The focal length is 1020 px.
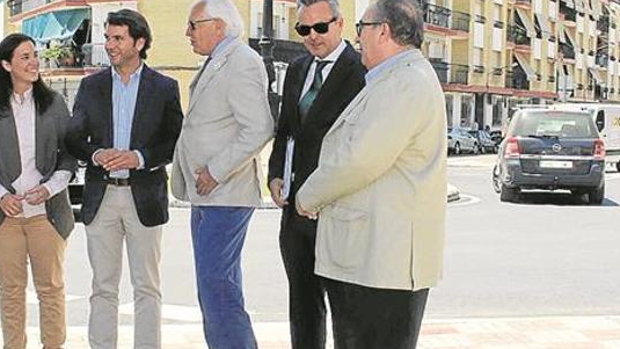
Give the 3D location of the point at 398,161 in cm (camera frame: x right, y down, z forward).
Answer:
(35, -5, 405)

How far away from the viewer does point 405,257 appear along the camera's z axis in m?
4.05

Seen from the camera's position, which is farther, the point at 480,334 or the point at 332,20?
the point at 480,334

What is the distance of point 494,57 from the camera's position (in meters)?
66.5

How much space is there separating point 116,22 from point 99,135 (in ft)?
2.00

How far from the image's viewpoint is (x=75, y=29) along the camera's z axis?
43736 mm

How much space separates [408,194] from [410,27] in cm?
67

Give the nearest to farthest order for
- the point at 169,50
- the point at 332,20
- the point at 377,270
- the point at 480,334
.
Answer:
the point at 377,270 < the point at 332,20 < the point at 480,334 < the point at 169,50

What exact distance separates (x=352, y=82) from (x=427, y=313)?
388 cm

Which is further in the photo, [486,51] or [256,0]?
[486,51]

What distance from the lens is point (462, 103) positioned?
63.9 metres

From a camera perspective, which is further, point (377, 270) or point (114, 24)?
point (114, 24)

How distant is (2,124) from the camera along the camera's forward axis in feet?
17.8

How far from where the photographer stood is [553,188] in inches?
789

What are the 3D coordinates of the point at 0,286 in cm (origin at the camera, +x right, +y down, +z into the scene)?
(-173, 63, 560)

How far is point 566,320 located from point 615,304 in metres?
1.42

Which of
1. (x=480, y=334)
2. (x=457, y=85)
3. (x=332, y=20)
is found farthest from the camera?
(x=457, y=85)

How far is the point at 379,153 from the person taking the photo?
3920 mm

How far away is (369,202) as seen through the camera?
4057 mm

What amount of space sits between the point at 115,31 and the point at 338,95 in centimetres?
130

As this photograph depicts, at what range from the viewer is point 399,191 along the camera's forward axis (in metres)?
4.05

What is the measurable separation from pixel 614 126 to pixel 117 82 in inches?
1299

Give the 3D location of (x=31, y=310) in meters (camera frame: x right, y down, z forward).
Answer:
(-2.21, 1.08, 7.97)
